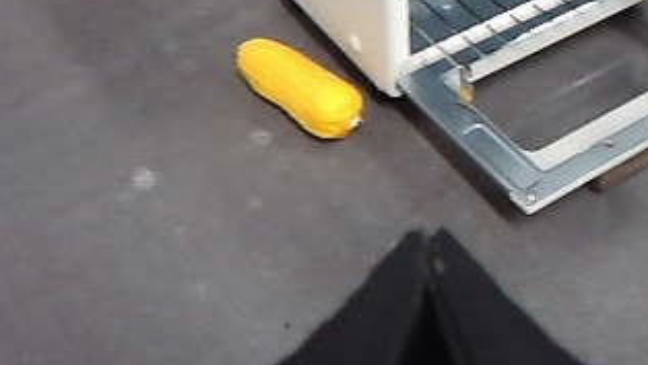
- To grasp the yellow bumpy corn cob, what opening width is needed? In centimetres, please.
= 4.3
